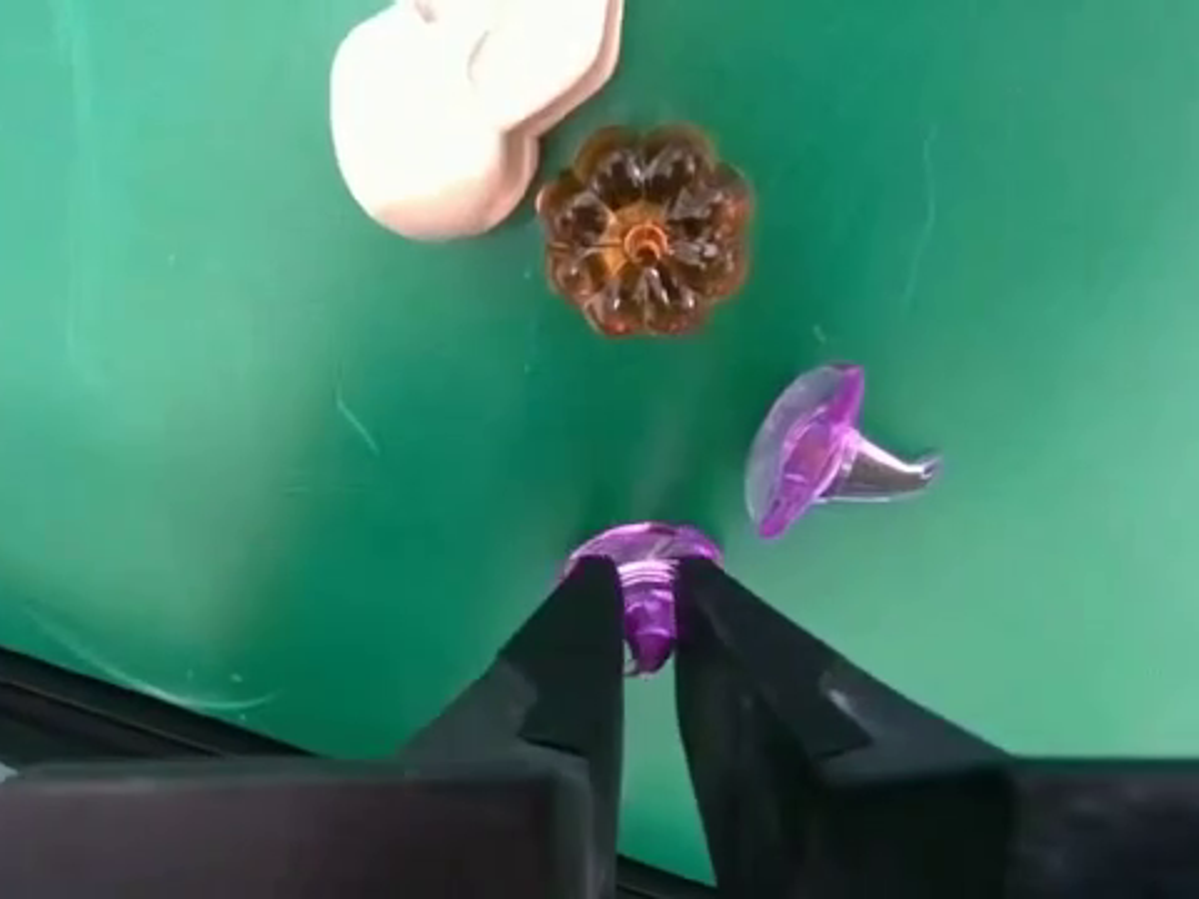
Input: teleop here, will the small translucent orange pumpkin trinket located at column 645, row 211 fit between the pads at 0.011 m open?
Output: no
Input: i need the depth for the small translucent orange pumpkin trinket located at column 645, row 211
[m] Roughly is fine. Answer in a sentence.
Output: The depth is 0.09 m.
